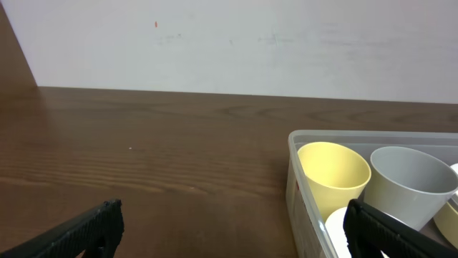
The vertical component of the yellow bowl at pixel <446, 217>'s offset from the gripper axis, in the wrist image, is 12.5 centimetres down.
Horizontally, the yellow cup at pixel <336, 168> is offset from the gripper to the right.
From the hand's current position, the container at pixel <438, 143> is to the right.
Projected onto the approach axis, the distance from the fingertips to the yellow bowl at pixel <446, 217> comes to 11.4 centimetres.
The side offset from the fingertips to the yellow bowl at pixel <446, 217> works out to 23.6 centimetres right.
Along the camera's viewing axis, the container at pixel <438, 143> is 28.2 centimetres out.
For the fingertips to be even with the yellow cup at pixel <336, 168>, the arm must advance 15.9 centimetres.
